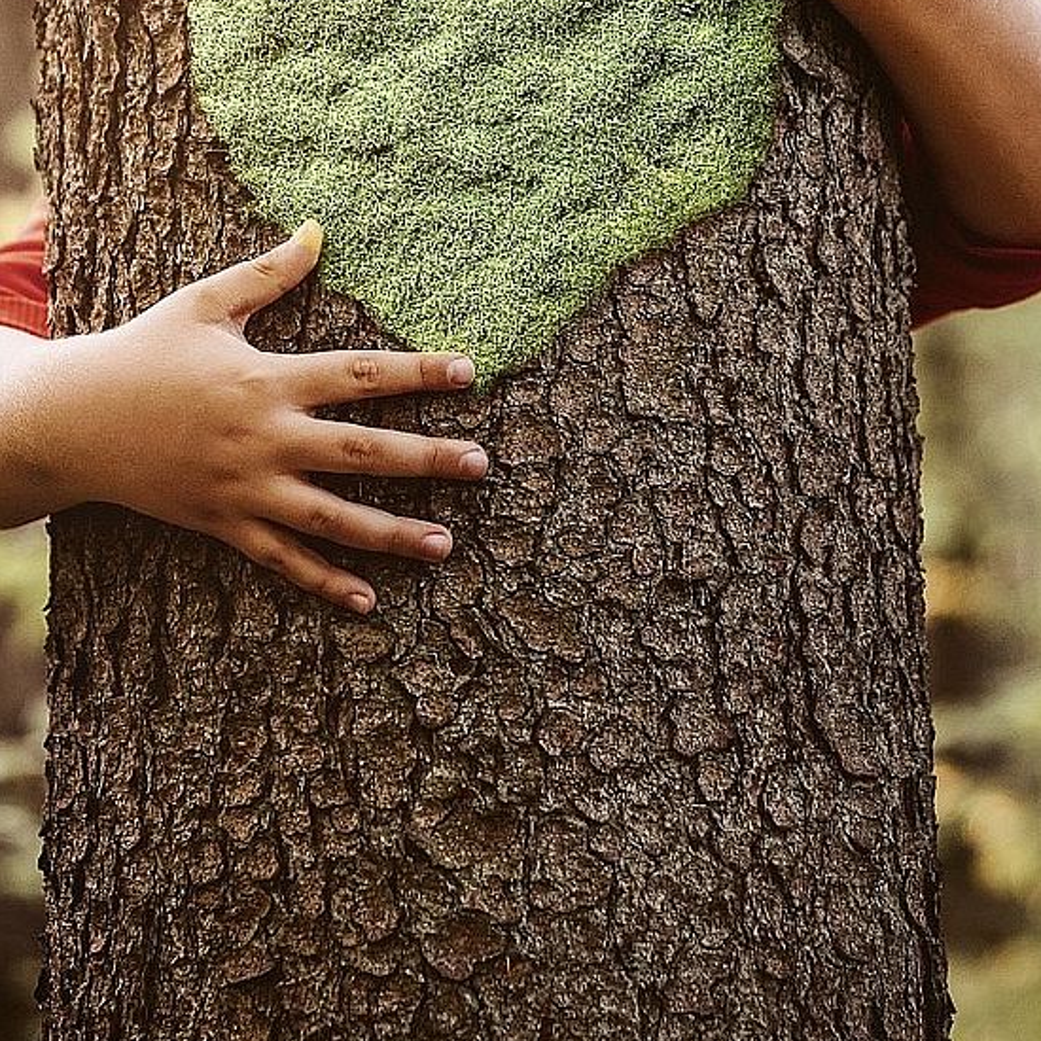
depth reading for the green moss heart = 74 cm
